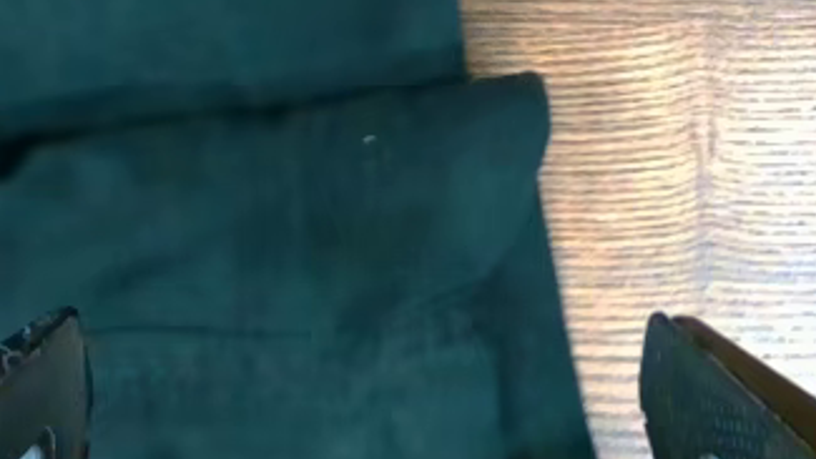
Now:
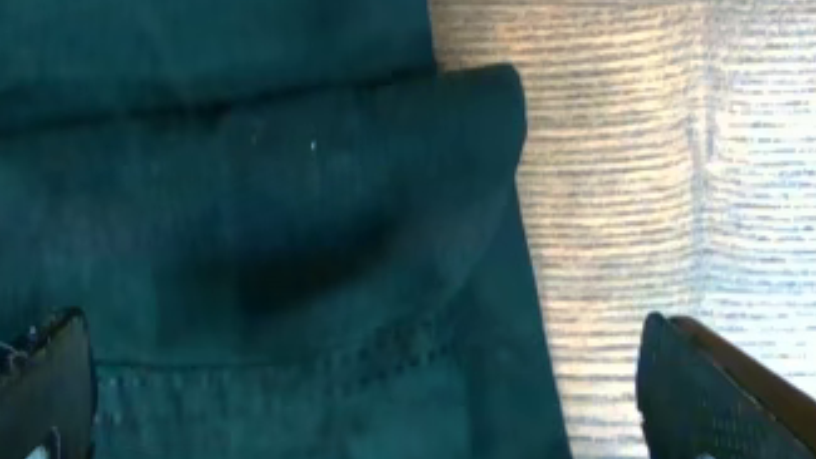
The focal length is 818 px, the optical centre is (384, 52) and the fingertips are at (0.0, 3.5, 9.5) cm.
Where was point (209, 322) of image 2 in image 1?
[276, 294]
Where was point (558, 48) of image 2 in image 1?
[575, 61]
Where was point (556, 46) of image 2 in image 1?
[572, 59]
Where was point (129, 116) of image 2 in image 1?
[208, 115]
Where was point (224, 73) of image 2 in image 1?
[288, 79]
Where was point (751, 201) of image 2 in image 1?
[749, 199]
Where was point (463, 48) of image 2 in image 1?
[490, 61]
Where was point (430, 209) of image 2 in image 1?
[464, 202]
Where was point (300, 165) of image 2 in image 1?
[354, 158]
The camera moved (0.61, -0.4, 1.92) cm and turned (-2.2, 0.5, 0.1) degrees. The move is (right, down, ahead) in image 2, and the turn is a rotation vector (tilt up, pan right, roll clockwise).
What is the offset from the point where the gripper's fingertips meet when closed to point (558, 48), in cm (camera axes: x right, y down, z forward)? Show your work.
In image 1: (575, 61)
Lens distortion: small
Without the rotation = (575, 61) rotated by (2.2, -0.5, -0.1) degrees = (568, 29)
Disparity in y = 29 - 48 = -19 px
Pixels from centre = 29 - 52 = -23 px
Depth = (focal length * move down - pixels from centre * move ahead) / disparity = (818 * (-0.4) - (-23) * 1.92) / (-19) = (-327.2 - (-44.16)) / (-19) = -283.04 / (-19) = 14.9 cm
Right of the camera = (x - centre x) * depth / focal length = (558 - 384) * 14.9 / 818 = 3.2 cm
Down from the camera = (y - centre y) * depth / focal length = (48 - 52) * 14.9 / 818 = -0.1 cm
From the fingertips = (right, down, depth) - fingertips = (3.2, -0.1, 14.9) - (0.0, 3.5, 9.5) = (3.2, -3.6, 5.4) cm
Would the fingertips close on that exact spot? no
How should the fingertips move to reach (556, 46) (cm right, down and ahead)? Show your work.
In image 1: (572, 59)
Lens distortion: small
Without the rotation = (572, 59) rotated by (2.2, -0.5, -0.1) degrees = (565, 27)
Disparity in y = 27 - 46 = -19 px
Pixels from centre = 27 - 52 = -25 px
Depth = (focal length * move down - pixels from centre * move ahead) / disparity = (818 * (-0.4) - (-25) * 1.92) / (-19) = (-327.2 - (-48)) / (-19) = -279.2 / (-19) = 14.7 cm
Right of the camera = (x - centre x) * depth / focal length = (556 - 384) * 14.7 / 818 = 3.1 cm
Down from the camera = (y - centre y) * depth / focal length = (46 - 52) * 14.7 / 818 = -0.1 cm
From the fingertips = (right, down, depth) - fingertips = (3.1, -0.1, 14.7) - (0.0, 3.5, 9.5) = (3.1, -3.6, 5.2) cm
Would the fingertips close on that exact spot? no
